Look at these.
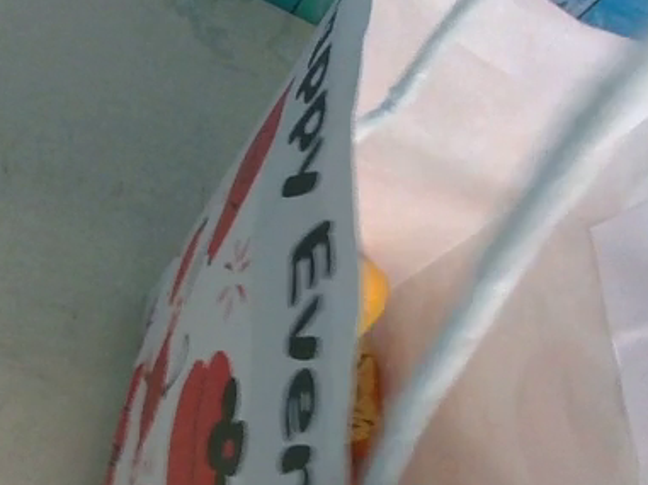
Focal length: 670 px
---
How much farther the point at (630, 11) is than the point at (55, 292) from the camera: 6.3 inches.
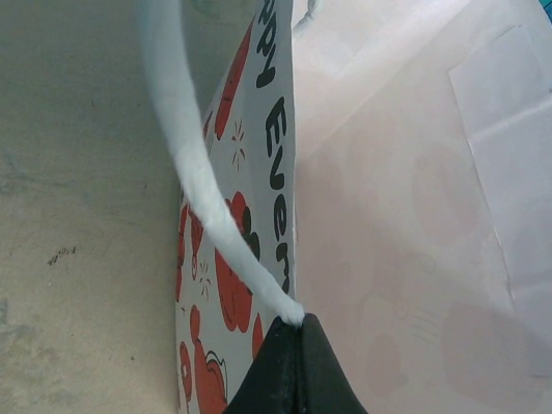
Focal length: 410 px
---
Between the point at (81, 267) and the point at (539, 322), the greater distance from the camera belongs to the point at (81, 267).
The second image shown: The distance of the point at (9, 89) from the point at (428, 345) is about 14.6 inches.
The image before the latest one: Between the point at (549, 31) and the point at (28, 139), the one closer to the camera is the point at (549, 31).
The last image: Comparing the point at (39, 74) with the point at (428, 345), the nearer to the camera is the point at (428, 345).
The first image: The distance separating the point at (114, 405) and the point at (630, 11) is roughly 18.1 inches.
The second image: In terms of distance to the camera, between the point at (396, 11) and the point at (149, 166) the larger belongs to the point at (149, 166).
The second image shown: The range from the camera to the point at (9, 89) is 13.4 inches.
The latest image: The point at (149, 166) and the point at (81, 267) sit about 4.0 inches from each other.
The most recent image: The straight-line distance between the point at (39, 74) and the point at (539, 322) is 15.7 inches.
